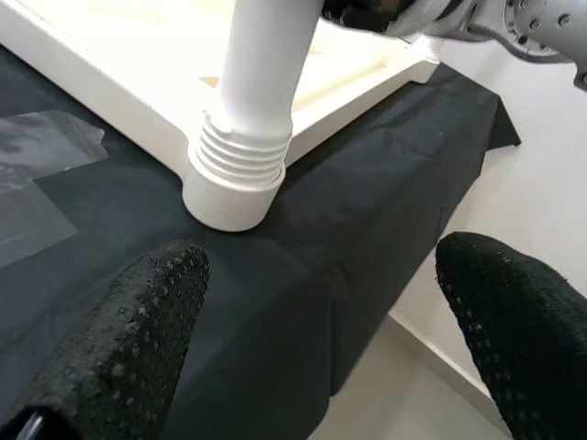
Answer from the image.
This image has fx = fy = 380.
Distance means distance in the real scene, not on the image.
The distance separating the spot at pixel 484,96 and the spot at pixel 224,154 is roughly 55.1 centimeters.
The estimated depth of the spot at pixel 108,326 from the camera is 6.1 centimeters.
The spot at pixel 38,75 is more remote from the camera than the spot at pixel 224,154 by 5.2 centimeters.
The scene depth at the spot at pixel 484,96 is 59.1 centimeters.
The distance of the spot at pixel 248,302 from the spot at pixel 38,75 is about 20.5 centimeters.
Relative to the camera, the spot at pixel 492,33 sits at a depth of 21.7 centimeters.
In camera coordinates, the spot at pixel 300,177 has a depth of 26.7 centimeters.
